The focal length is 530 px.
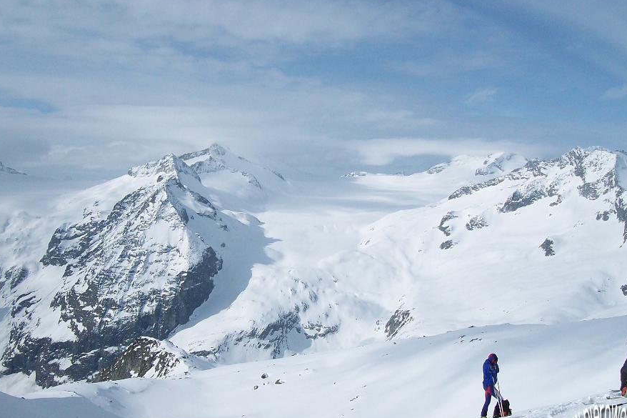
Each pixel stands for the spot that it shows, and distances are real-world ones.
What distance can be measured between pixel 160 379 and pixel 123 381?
467 centimetres

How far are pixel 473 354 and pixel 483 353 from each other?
2.98 ft

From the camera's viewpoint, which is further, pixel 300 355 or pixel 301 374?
pixel 300 355

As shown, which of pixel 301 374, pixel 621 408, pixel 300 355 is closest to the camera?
pixel 621 408

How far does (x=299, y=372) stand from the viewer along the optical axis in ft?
198

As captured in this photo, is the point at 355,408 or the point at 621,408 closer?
the point at 621,408

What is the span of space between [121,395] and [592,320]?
47066mm

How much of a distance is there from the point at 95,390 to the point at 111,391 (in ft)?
8.14

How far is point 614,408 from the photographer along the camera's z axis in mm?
12952

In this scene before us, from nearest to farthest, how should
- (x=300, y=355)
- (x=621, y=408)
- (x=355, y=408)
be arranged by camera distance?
(x=621, y=408) < (x=355, y=408) < (x=300, y=355)

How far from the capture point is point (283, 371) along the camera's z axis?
62361 millimetres

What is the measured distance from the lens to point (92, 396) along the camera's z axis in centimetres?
5318

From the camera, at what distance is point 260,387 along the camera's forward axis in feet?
191

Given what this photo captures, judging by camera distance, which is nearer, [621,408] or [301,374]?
[621,408]

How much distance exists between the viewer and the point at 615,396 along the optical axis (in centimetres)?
1522

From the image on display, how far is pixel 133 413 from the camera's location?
53219 millimetres

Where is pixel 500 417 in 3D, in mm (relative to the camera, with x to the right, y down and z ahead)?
(6612, 7396, 18759)

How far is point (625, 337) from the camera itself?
3346cm

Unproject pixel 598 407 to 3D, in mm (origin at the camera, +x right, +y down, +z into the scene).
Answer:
(7059, 4920, 13114)

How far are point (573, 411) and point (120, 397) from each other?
5146 cm

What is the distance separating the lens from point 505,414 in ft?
66.4

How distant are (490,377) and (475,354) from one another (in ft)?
81.5

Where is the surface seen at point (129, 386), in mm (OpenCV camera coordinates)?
(-20635, 19899, 59416)
